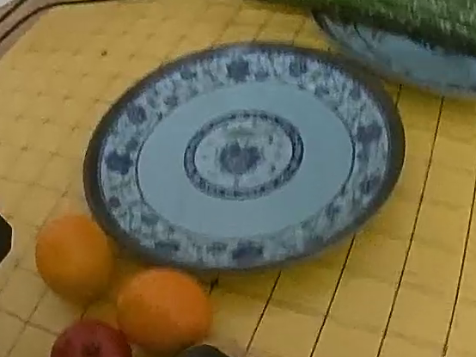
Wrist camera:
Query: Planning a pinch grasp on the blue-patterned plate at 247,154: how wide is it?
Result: around 6 inches
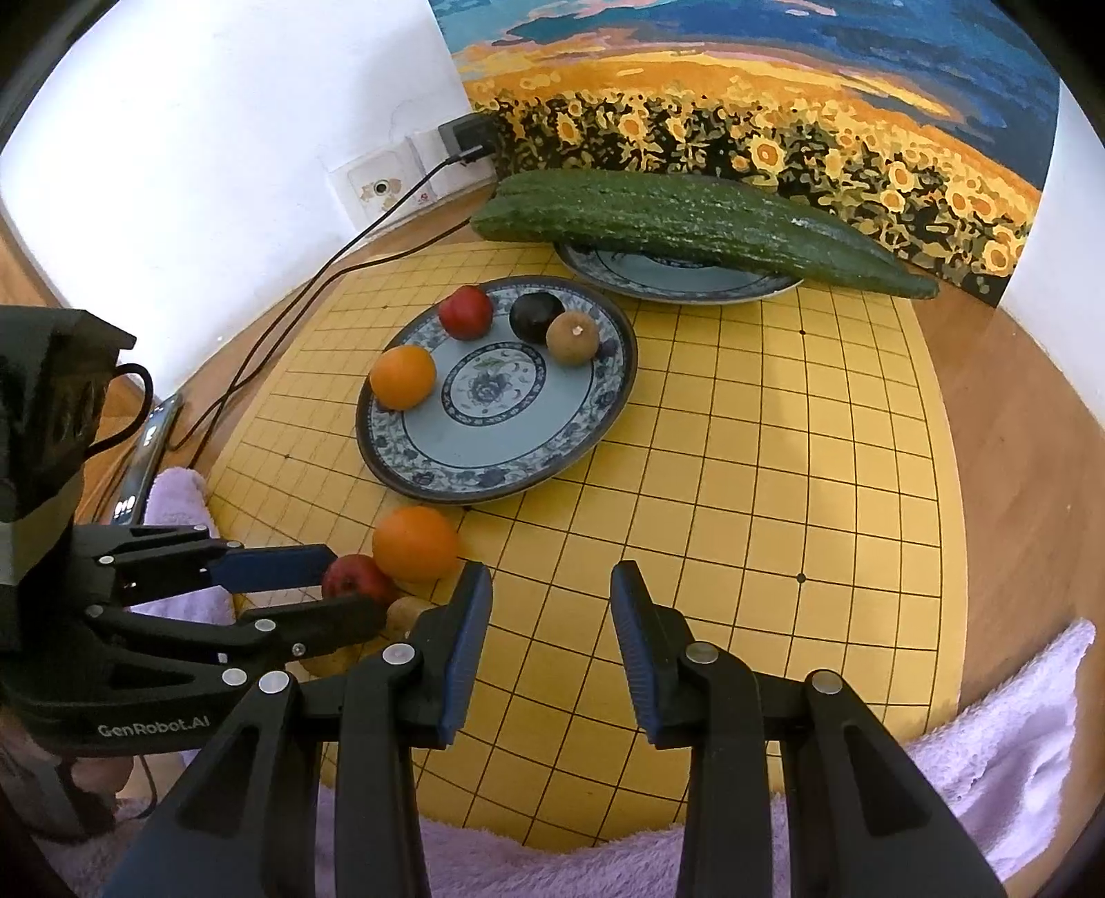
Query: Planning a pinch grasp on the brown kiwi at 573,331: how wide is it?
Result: around 1 inch
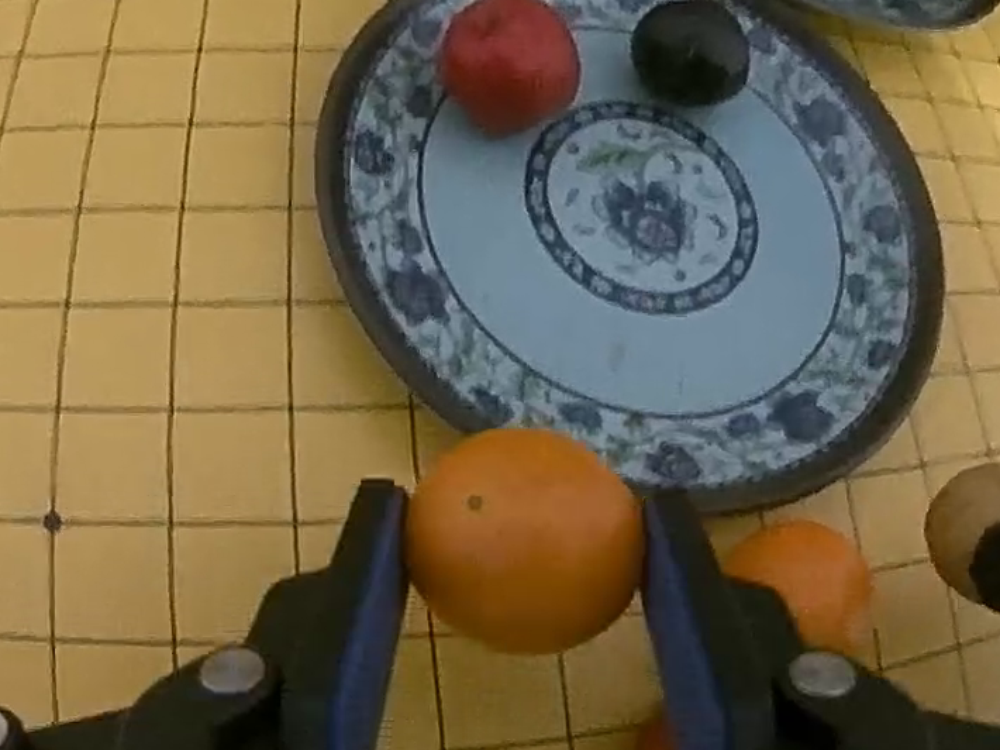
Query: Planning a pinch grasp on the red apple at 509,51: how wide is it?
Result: around 1 inch
